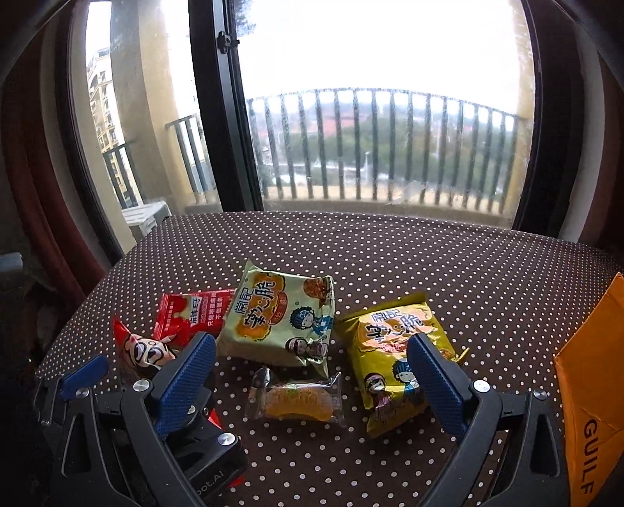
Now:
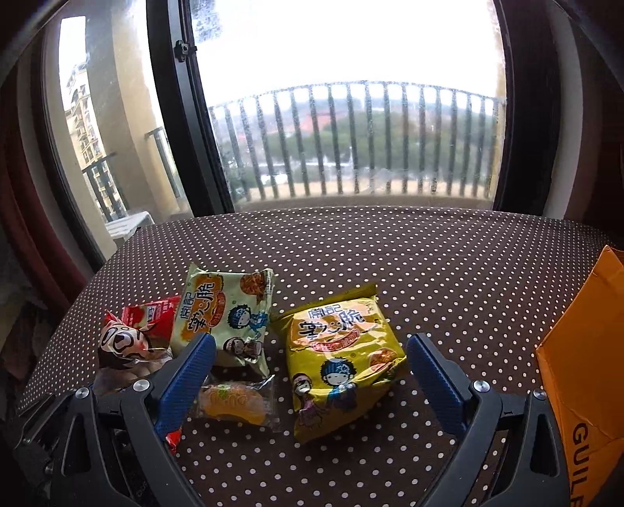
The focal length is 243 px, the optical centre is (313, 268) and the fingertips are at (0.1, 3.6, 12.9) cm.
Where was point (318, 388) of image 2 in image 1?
[392, 386]
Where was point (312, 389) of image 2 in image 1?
[387, 386]
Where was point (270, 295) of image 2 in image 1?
[334, 301]
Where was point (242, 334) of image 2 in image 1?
[306, 334]
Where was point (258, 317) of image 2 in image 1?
[322, 320]
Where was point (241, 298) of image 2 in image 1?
[304, 300]
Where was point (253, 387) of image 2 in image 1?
[323, 385]
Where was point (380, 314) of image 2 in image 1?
[435, 319]
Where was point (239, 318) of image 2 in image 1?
[302, 319]
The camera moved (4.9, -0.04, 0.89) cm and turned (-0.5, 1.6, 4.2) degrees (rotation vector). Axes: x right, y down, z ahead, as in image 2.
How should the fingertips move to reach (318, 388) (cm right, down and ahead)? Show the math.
Match in image 1: (392, 386)
Lens distortion: too large to triangulate
Depth by eye ≈ 12.4 cm
Right of the camera ≈ 0.3 cm
Down from the camera ≈ 6.7 cm
From the fingertips = (right, down, depth) − fingertips = (0.3, 6.7, 12.4) − (0.1, 3.6, 12.9) = (0.2, 3.1, -0.5) cm
If I closed now, would that point be between the fingertips? no
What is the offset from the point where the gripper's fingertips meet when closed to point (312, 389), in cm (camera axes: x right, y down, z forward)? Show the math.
Match in image 1: (387, 386)
Lens distortion: too large to triangulate
Depth by eye ≈ 12.4 cm
Right of the camera ≈ 0.0 cm
Down from the camera ≈ 6.7 cm
From the fingertips = (right, down, depth) − fingertips = (0.0, 6.7, 12.4) − (0.1, 3.6, 12.9) = (-0.1, 3.1, -0.5) cm
If I closed now, would that point be between the fingertips? no
